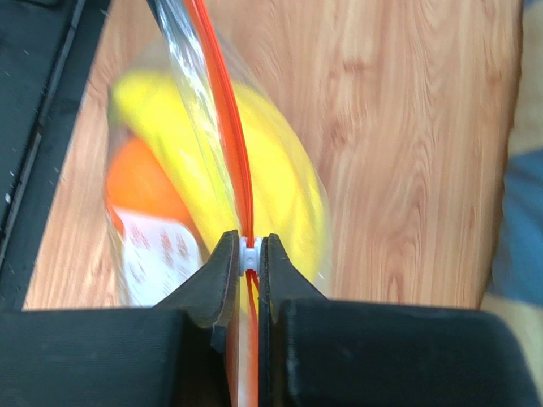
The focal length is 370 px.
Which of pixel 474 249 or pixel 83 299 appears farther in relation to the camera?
pixel 474 249

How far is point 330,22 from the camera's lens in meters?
0.433

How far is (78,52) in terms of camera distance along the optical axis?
37.0 centimetres

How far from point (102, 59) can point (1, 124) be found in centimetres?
11.9

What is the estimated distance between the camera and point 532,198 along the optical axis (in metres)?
0.365

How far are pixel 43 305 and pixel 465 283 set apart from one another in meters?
0.432

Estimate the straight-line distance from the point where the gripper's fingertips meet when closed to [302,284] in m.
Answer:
0.058

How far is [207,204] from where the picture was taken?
159 millimetres

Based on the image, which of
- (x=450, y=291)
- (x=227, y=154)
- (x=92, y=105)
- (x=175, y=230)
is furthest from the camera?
(x=450, y=291)

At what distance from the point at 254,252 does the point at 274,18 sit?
37.0 cm

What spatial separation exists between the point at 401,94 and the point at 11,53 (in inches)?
16.76

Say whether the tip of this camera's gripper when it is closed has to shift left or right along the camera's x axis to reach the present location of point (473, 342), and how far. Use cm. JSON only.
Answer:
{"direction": "right", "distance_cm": 2.8}

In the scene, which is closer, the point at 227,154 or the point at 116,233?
the point at 227,154

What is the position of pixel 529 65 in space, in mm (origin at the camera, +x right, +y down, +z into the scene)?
(286, -154, 421)

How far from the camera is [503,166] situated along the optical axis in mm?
446

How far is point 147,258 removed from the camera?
186 millimetres

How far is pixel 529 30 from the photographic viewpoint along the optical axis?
445 millimetres

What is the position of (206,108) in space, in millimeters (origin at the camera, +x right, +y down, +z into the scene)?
(-27, -39, 147)

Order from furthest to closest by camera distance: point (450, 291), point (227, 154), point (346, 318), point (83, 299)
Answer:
point (450, 291) > point (83, 299) > point (227, 154) > point (346, 318)

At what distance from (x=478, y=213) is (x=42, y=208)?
46.7cm

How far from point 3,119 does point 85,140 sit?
0.263 ft

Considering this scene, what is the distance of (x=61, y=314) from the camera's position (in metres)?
0.033

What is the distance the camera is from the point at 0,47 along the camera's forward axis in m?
0.348

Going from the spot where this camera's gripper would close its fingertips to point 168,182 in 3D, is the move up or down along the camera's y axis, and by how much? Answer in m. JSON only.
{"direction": "up", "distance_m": 0.027}

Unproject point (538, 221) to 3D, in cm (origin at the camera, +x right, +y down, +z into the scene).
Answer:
(24.7, 1.7, 35.2)

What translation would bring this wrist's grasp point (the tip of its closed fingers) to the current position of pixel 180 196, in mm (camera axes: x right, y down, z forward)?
(-33, -20, 22)
